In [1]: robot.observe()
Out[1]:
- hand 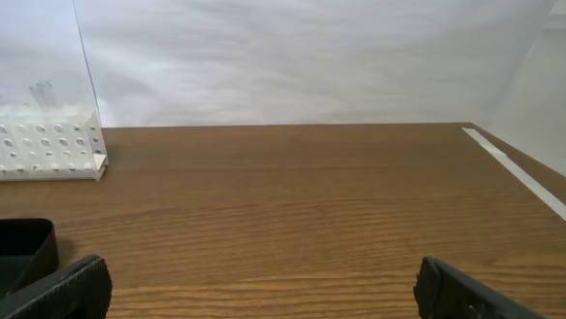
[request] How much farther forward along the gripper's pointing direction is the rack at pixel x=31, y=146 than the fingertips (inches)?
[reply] ~12.2 inches
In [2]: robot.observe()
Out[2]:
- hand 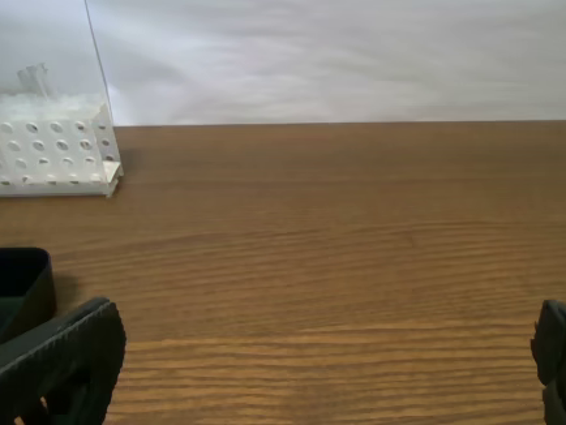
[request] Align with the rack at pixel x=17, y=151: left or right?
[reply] left
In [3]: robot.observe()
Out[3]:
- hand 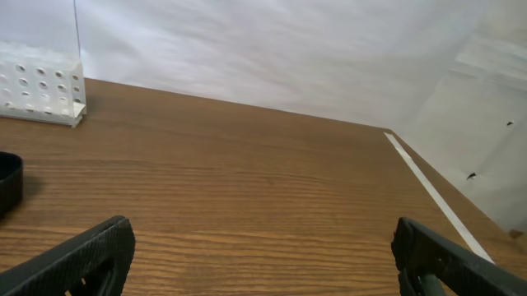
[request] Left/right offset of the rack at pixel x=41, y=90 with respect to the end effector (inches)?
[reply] left by 12.3 inches
